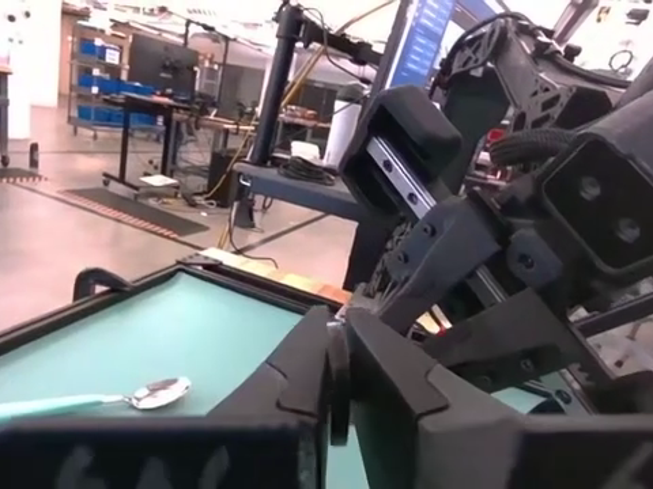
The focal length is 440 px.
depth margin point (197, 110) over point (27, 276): 202cm
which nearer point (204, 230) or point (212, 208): point (204, 230)
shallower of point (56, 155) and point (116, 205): point (116, 205)
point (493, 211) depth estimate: 18cm
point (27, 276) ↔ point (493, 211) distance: 275cm
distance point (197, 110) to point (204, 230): 142cm
